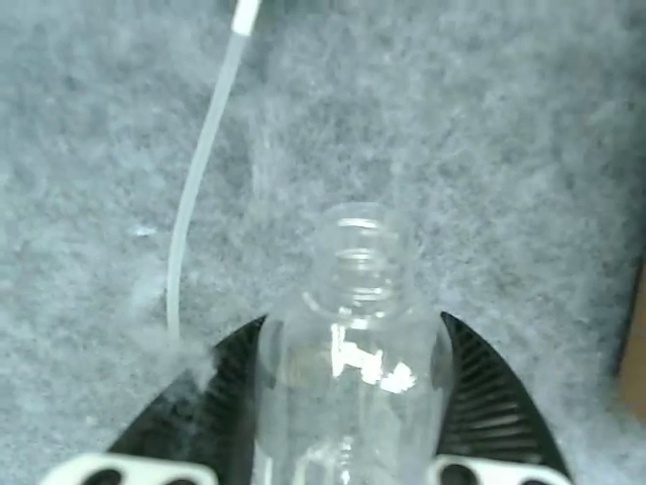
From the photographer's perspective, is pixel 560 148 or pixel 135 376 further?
pixel 135 376

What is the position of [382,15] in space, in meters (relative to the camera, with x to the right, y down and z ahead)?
(0.011, -0.053, 0.107)

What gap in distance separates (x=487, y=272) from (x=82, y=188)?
0.374 feet

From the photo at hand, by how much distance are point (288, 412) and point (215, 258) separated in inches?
1.87

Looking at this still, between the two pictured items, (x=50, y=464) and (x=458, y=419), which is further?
(x=50, y=464)

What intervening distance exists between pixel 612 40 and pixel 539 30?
1.8cm

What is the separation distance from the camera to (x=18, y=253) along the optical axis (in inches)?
5.08

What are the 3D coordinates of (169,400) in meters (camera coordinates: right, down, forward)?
(-0.032, 0.031, 0.089)

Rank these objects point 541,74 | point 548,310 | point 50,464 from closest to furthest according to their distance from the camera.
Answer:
point 541,74 < point 548,310 < point 50,464

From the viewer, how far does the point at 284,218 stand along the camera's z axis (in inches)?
4.92

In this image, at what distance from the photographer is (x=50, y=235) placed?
12.7 cm

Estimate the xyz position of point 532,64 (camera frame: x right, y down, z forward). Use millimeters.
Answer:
(48, -44, 111)

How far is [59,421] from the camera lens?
15.0cm

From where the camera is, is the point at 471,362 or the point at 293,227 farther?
the point at 293,227

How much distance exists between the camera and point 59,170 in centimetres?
12.1

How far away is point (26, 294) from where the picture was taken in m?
0.134

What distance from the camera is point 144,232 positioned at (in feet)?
0.416

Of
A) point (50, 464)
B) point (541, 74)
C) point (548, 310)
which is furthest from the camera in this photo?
point (50, 464)

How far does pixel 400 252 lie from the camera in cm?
12.2

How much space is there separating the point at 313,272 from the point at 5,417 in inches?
4.61

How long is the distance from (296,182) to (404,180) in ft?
0.094

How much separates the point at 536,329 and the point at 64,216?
139mm

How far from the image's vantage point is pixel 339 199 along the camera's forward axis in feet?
0.403
